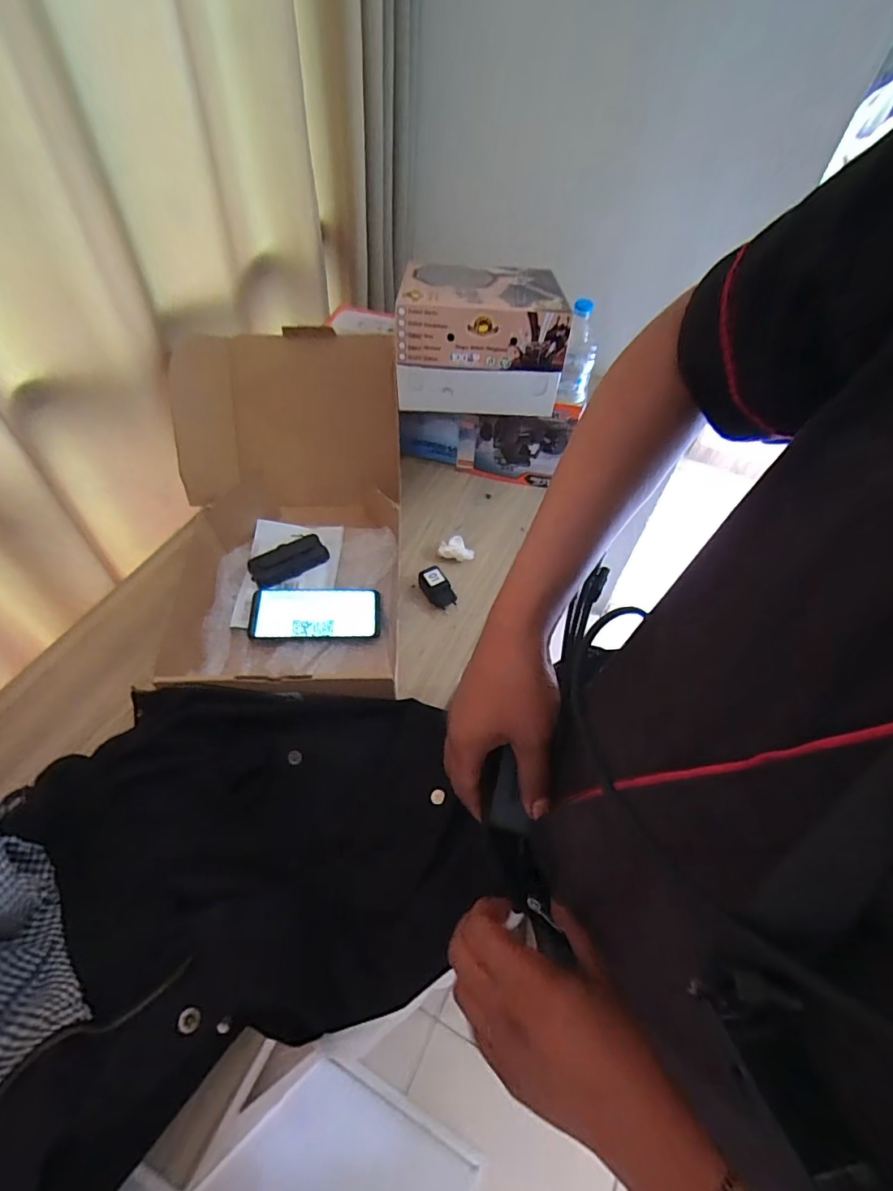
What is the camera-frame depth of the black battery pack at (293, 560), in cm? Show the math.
Edge pixels: (251, 578), (324, 545)
Actual size across the line of sight: about 11.9 cm
Apparent size = sqrt((324 - 251)^2 + (578 - 545)^2) = 80 px
Focal length: about 510 px
Distance = focal length * actual size / apparent size = 510 * 11.9 / 80 = 75.9 cm
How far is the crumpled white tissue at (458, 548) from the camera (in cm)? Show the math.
Edge pixels: (437, 551), (473, 551)
Actual size across the line of sight: about 5.7 cm
Apparent size = 473 - 437 = 36 px
Distance = focal length * actual size / apparent size = 510 * 5.7 / 36 = 80.8 cm
